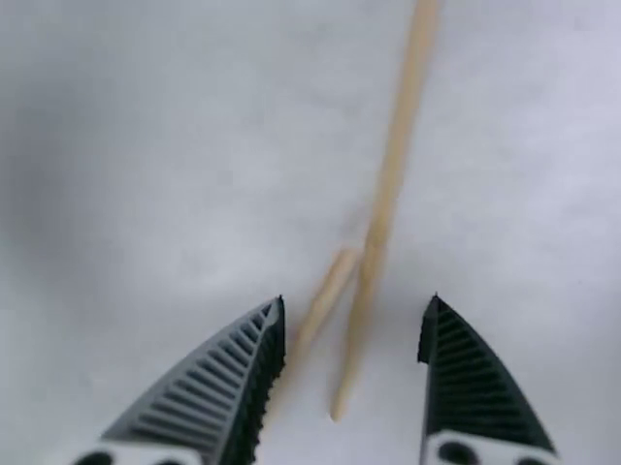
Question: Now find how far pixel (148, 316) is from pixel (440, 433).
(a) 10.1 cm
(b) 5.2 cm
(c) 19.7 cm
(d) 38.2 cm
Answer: (a) 10.1 cm

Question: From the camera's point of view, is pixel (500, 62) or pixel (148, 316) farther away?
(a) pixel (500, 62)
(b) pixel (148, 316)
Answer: (b) pixel (148, 316)

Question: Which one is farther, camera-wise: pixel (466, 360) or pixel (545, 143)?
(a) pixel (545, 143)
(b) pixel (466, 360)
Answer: (a) pixel (545, 143)

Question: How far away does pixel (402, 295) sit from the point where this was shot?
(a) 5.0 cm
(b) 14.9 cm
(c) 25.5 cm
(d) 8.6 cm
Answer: (b) 14.9 cm

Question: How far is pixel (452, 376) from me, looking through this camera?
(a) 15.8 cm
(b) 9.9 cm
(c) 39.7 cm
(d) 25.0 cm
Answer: (b) 9.9 cm

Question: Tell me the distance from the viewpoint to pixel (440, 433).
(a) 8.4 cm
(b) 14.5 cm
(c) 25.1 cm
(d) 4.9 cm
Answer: (a) 8.4 cm

